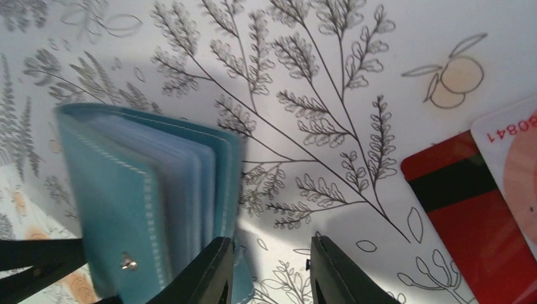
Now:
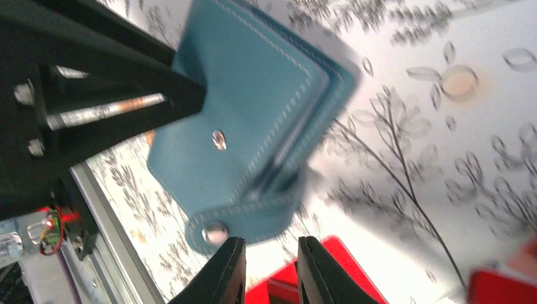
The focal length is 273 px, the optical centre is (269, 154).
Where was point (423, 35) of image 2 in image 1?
[297, 224]
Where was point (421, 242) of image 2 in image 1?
out of view
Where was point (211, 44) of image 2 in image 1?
[117, 241]
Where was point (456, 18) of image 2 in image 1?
[315, 213]
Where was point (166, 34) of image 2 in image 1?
[71, 202]
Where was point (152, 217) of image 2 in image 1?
out of view
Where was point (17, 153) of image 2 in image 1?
out of view
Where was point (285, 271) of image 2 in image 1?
out of view
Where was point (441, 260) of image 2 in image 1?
out of view
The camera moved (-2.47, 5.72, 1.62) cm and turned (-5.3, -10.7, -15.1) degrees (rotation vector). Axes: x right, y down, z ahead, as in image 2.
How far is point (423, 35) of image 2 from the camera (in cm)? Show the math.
Same point in image 1: (297, 224)
Lens distortion: small
With the camera's turn undone = (297, 224) rotated by (5.3, 10.7, 15.1) degrees = (332, 211)
Shift in y = 211 - 35 = 176 px
Pixels from centre = 211 - 154 = 57 px
Depth = (focal length · move down - pixels from centre · move ahead) / shift = (273 · 5.72 - 57 · 1.62) / 176 = (1561.56 - 92.34) / 176 = 1469.22 / 176 = 8.3 cm
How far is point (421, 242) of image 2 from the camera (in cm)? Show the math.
Same point in image 1: out of view, so can't triangulate
Depth by eye ≈ 9.3 cm
